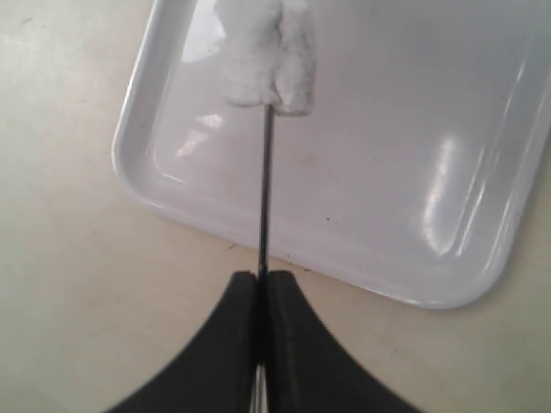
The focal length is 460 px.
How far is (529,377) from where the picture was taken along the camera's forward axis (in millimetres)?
210

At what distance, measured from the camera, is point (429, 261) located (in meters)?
0.216

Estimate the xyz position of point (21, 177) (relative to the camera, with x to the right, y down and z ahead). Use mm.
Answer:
(-146, -17, 263)

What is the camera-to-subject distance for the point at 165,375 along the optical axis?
73 millimetres

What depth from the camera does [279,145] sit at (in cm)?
23.1

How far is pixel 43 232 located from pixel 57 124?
0.061 meters

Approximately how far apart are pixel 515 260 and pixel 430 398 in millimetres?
73

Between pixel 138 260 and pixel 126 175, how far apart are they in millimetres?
46

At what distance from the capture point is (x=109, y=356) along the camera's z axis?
0.825 feet

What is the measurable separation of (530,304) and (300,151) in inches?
4.84

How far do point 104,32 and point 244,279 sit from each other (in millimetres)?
202

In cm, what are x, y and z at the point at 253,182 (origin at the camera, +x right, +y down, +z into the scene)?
(-1.1, -1.2, 23.4)

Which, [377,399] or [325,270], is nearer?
[377,399]

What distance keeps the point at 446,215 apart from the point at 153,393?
0.177 metres

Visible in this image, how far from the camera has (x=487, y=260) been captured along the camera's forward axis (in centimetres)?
20.8

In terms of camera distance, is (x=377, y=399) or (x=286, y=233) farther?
(x=286, y=233)

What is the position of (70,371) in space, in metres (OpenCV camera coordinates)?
(-0.112, 0.090, 0.256)

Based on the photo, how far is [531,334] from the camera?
0.687 ft

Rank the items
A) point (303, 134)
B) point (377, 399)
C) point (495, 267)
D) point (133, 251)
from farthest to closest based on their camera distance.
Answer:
point (133, 251)
point (303, 134)
point (495, 267)
point (377, 399)

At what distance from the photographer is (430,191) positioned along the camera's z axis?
0.708 feet

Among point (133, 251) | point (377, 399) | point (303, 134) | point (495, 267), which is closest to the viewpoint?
point (377, 399)

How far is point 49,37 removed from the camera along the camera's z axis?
25.9 cm

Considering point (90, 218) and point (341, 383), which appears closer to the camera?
point (341, 383)
